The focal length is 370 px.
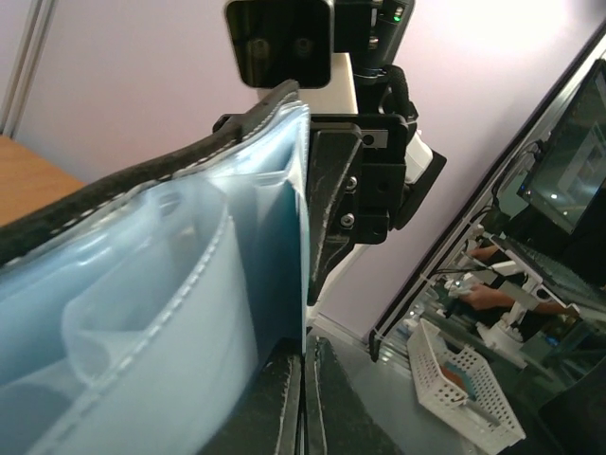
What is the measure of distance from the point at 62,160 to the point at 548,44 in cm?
107.0

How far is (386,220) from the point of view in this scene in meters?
0.203

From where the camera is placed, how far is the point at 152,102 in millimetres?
817

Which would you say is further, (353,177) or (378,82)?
(378,82)

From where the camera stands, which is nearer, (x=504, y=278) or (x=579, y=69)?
(x=579, y=69)

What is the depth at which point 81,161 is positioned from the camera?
0.871 m

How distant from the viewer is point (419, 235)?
82.6cm

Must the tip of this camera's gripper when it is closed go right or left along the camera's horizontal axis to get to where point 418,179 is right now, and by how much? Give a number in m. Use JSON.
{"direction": "right", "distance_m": 0.165}

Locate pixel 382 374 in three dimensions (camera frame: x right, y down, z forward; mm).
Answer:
(182, 333, 820)

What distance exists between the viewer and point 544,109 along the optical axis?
70.8 cm

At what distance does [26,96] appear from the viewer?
0.852 meters

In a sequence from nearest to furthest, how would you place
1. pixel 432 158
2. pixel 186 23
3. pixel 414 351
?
pixel 432 158 < pixel 186 23 < pixel 414 351

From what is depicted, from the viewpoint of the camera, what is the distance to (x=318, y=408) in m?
0.061

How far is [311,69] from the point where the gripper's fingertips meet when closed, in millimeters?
123

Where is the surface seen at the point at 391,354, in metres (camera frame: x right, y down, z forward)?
(0.230, 0.324, 0.927)

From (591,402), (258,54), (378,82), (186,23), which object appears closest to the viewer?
(258,54)

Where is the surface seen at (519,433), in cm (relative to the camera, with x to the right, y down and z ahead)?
(44.3, 42.1, 74.0)

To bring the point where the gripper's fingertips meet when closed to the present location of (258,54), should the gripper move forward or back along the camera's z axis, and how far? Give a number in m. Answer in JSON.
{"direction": "forward", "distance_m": 0.064}

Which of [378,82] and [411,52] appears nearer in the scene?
[378,82]

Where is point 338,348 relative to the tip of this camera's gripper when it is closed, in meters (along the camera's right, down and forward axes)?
(0.085, 0.241, 0.728)

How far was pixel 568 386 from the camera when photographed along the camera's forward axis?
5.868 feet

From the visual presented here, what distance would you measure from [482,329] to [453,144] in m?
0.901

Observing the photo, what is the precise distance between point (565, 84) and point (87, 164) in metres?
1.026

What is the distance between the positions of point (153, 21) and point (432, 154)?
64.8 cm

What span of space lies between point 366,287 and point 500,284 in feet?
0.951

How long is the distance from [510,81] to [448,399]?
0.649 meters

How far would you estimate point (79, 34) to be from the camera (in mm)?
800
